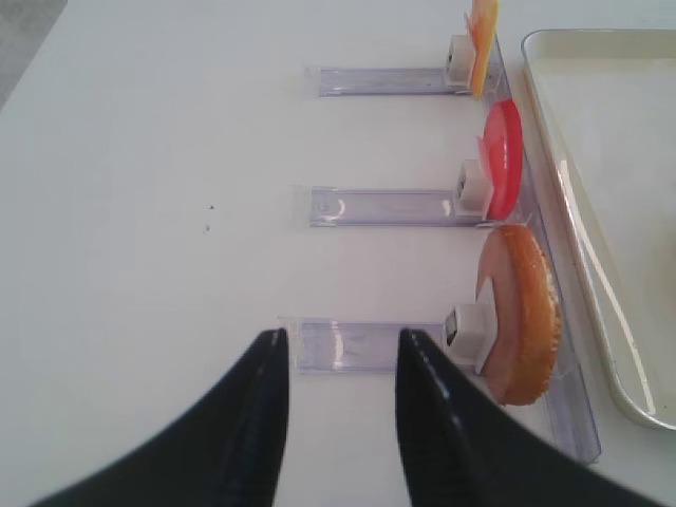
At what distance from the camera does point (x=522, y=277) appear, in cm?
21.2 centimeters.

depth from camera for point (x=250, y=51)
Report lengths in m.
0.457 meters.

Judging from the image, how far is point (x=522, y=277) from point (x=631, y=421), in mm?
110 millimeters.

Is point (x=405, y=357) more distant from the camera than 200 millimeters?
No.

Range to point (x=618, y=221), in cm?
32.4 centimeters.

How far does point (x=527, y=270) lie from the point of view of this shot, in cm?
21.2 centimeters.

